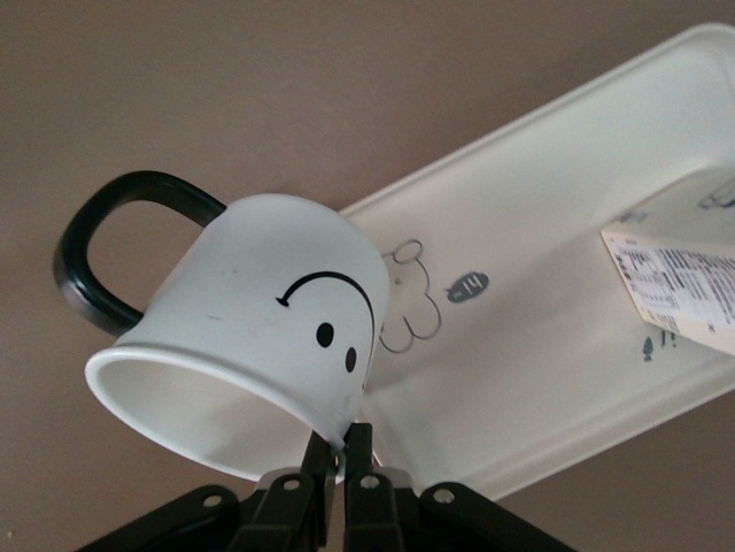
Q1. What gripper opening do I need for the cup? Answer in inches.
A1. 3.9 inches.

